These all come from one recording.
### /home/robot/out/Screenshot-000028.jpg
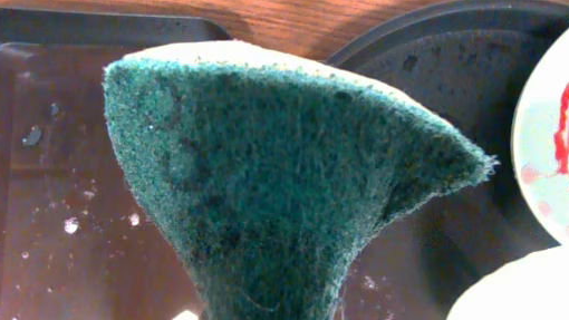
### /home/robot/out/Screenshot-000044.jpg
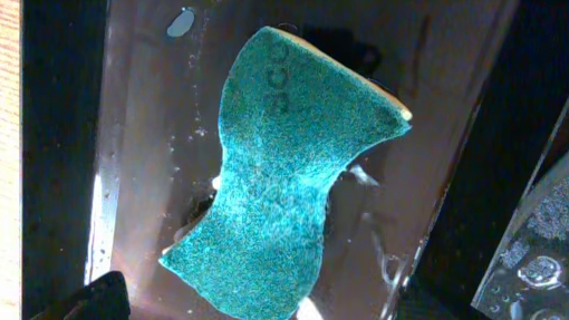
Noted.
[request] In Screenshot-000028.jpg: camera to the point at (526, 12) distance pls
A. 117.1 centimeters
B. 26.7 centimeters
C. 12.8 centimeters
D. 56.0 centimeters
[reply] B. 26.7 centimeters
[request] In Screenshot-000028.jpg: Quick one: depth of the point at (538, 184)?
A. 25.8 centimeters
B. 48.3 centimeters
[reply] A. 25.8 centimeters
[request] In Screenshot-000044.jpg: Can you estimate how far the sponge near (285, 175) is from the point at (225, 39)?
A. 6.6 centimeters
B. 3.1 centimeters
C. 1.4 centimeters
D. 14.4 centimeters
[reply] A. 6.6 centimeters
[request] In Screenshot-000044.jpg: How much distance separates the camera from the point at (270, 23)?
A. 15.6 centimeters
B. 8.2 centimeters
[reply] A. 15.6 centimeters
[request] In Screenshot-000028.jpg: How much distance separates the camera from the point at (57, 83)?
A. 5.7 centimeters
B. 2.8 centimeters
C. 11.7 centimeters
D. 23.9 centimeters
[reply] D. 23.9 centimeters
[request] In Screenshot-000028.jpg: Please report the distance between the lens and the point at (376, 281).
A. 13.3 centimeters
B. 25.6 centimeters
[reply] B. 25.6 centimeters
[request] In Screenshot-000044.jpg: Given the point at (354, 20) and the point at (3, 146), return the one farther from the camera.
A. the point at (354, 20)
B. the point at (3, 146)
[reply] B. the point at (3, 146)
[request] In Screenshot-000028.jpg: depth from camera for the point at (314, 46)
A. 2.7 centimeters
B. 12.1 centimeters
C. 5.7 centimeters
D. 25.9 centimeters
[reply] D. 25.9 centimeters
